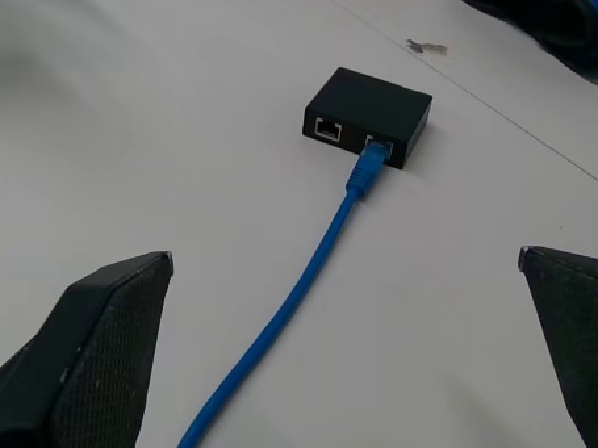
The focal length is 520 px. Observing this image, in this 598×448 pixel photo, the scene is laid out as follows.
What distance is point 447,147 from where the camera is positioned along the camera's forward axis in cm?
27.1

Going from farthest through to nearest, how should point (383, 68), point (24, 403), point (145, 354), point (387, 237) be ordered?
1. point (383, 68)
2. point (387, 237)
3. point (145, 354)
4. point (24, 403)

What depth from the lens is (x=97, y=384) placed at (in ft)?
0.219

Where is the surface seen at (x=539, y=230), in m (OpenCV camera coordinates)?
(0.111, 0.003, 0.239)

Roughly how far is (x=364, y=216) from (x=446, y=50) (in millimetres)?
165

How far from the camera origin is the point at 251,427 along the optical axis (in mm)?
167

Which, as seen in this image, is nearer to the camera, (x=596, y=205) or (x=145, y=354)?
(x=145, y=354)

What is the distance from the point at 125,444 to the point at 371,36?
1.035ft

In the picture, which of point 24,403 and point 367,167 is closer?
point 24,403

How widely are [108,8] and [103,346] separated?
1.072ft

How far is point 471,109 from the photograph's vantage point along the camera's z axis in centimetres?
29.5

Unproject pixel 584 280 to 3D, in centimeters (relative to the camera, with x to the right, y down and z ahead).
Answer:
(4.5, 0.9, 8.1)

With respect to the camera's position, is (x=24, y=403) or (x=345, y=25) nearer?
(x=24, y=403)

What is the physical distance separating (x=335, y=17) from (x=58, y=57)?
0.590 feet

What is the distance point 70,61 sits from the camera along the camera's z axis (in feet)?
0.969

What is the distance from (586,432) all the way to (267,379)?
0.379ft

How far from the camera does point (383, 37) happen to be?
1.117ft

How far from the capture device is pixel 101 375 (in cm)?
6.8

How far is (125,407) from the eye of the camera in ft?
0.252

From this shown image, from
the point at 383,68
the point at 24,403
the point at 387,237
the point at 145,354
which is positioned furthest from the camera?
the point at 383,68

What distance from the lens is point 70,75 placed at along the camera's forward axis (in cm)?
28.6

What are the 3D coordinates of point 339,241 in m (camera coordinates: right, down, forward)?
(0.018, 0.007, 0.223)
